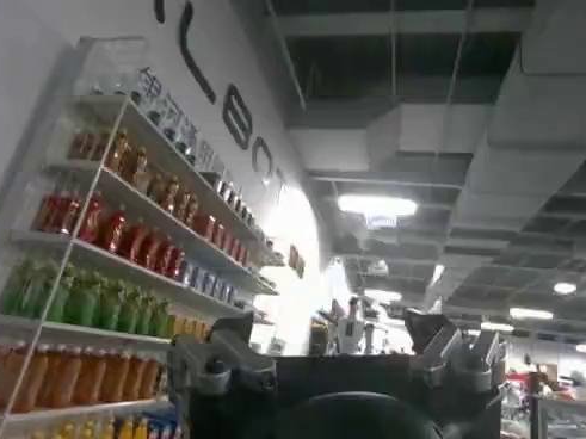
<question>How far does the camera sit from the spot at pixel [392, 150] in cm?</question>
<answer>~594 cm</answer>
<question>Please tell me the depth of the spot at pixel [171, 41] as seen from the camera. [cm]</question>
<answer>~264 cm</answer>
<question>How far from the camera would you say the spot at pixel [47, 309] is in cm?</question>
<answer>~133 cm</answer>
<question>Along the viewing direction, how far away is the spot at pixel [153, 78] in cm?</question>
<answer>~245 cm</answer>
<question>How far is the spot at pixel [553, 119] from me, looking through this camera in cm?</question>
<answer>~409 cm</answer>
<question>how far between the spot at pixel [553, 119] and the spot at pixel [293, 92]
[cm]</question>
<answer>~313 cm</answer>
<question>Compute the norm of the vector from the spot at pixel [153, 78] to the spot at pixel [1, 112]. [cm]</question>
<answer>~107 cm</answer>
<question>Which is closer to where the photo was taken from, the spot at pixel [293, 92] or the spot at pixel [1, 112]?</question>
<answer>the spot at pixel [1, 112]</answer>
